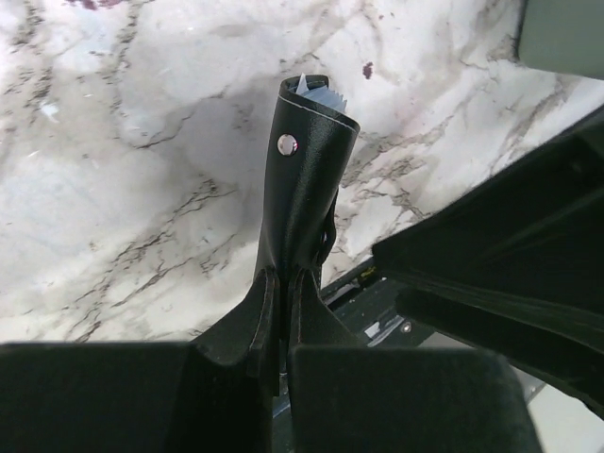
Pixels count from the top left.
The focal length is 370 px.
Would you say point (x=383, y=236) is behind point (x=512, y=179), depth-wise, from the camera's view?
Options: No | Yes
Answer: Yes
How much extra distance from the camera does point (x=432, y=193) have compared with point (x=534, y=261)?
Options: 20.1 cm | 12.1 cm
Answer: 20.1 cm
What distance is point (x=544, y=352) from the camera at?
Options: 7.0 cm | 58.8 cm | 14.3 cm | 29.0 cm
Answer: 14.3 cm
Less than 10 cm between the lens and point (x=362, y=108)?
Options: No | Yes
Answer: No
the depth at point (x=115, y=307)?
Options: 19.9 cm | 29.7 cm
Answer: 19.9 cm
